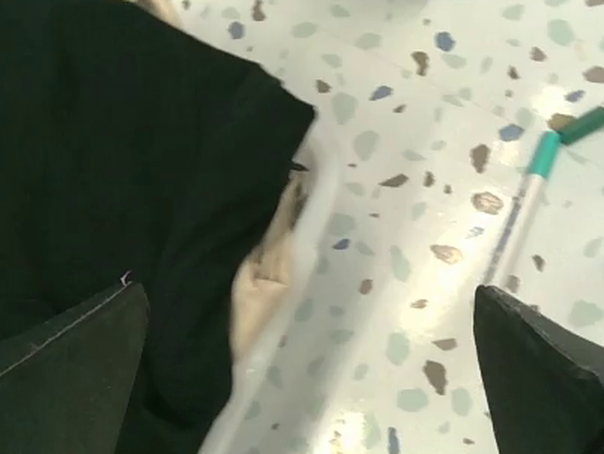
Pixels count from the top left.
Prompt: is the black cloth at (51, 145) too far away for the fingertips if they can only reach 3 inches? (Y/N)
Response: Y

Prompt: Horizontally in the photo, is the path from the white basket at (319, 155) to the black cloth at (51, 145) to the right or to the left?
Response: Left

